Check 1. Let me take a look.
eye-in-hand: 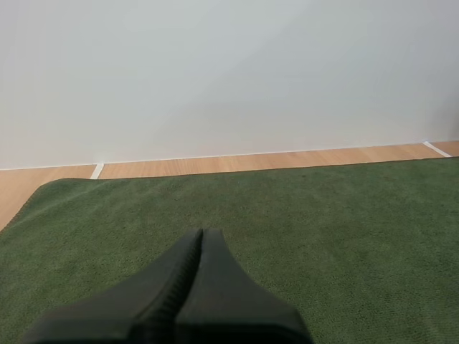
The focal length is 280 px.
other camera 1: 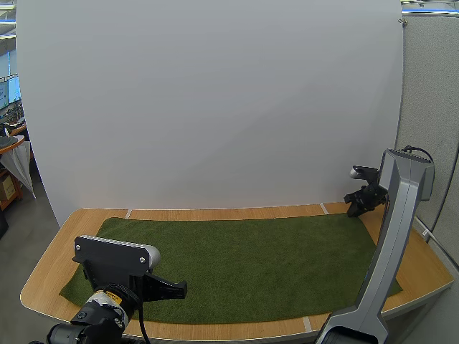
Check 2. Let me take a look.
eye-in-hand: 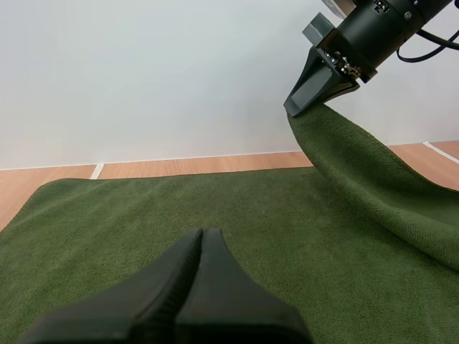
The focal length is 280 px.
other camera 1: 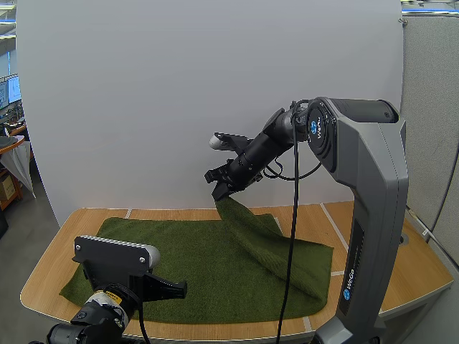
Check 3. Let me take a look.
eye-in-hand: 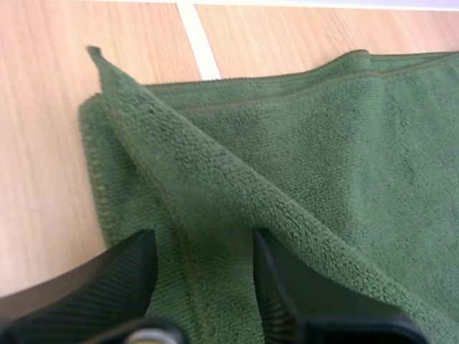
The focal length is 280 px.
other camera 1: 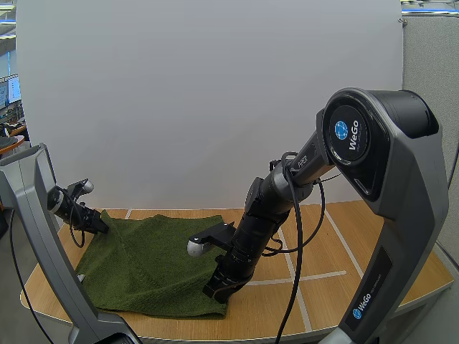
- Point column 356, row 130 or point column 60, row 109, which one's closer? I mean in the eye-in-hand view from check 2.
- Point column 356, row 130
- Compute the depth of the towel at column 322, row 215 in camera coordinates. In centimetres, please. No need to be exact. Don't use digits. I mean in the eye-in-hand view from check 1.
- Thirty-five centimetres
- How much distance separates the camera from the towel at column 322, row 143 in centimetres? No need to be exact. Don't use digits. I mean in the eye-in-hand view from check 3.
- Eighteen centimetres
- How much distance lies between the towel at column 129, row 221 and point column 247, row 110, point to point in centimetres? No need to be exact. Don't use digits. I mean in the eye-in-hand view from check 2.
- Twenty-five centimetres
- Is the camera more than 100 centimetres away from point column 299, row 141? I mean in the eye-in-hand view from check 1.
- Nope
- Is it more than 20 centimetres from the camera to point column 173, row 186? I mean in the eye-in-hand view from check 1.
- Yep
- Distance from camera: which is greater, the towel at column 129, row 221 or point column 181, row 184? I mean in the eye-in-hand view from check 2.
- Point column 181, row 184
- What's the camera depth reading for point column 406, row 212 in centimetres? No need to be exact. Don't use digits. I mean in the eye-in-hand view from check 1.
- Thirty-five centimetres
